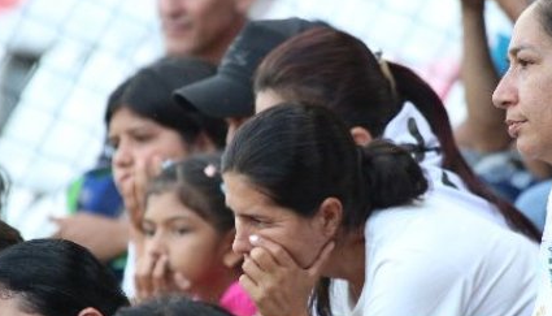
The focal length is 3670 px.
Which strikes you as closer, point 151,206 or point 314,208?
point 314,208

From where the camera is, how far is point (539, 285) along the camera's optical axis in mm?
7219

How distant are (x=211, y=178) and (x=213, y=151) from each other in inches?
31.5

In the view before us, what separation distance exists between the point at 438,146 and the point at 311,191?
1349 millimetres

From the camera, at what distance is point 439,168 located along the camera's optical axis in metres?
8.74

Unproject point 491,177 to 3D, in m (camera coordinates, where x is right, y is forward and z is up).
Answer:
(0.65, 11.04, -0.06)

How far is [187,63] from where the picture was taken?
10745mm

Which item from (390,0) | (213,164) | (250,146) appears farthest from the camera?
(390,0)

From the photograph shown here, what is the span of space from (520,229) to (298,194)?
1129 mm

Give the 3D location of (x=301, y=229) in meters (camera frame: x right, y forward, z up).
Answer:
(0.05, 7.60, -0.15)

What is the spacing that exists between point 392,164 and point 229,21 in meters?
4.62

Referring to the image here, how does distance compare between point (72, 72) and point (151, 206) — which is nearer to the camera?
point (151, 206)

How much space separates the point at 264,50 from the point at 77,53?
5300 mm

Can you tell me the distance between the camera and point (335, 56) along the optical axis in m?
8.67

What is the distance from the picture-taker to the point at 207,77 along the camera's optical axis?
34.8 ft

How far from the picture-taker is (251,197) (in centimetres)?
755

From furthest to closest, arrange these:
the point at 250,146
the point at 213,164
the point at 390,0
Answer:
1. the point at 390,0
2. the point at 213,164
3. the point at 250,146

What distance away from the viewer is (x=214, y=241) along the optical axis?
9469 millimetres

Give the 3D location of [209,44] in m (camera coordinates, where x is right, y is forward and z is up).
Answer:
(-0.22, 12.37, 0.38)

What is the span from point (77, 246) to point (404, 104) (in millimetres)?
1440

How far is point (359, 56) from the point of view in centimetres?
873

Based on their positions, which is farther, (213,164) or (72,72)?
(72,72)

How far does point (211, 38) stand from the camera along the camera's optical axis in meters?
12.4
